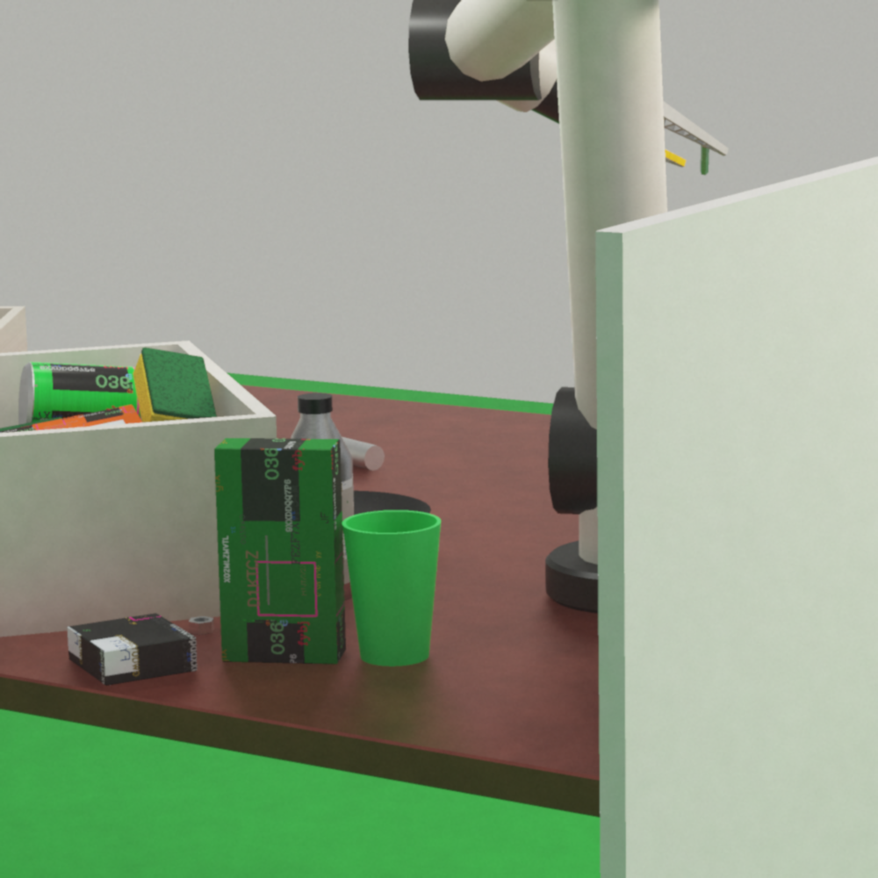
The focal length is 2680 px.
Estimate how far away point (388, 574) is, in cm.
210.4
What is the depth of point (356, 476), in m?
2.803
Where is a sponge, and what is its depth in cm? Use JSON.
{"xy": [172, 386], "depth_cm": 239.9}
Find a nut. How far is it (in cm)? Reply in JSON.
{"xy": [201, 625], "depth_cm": 222.5}
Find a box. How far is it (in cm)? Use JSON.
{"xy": [132, 649], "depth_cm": 209.5}
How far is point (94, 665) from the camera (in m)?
2.108
